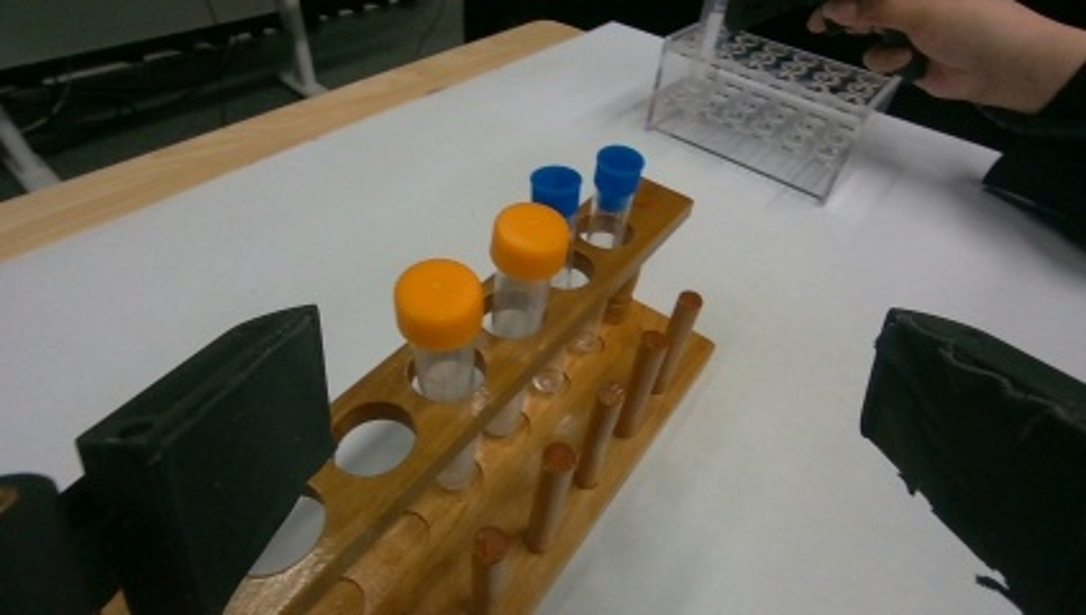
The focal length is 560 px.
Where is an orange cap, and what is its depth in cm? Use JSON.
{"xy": [439, 288], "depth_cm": 13.0}
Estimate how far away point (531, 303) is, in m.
0.16
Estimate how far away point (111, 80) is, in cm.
168.0
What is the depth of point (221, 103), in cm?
163.6
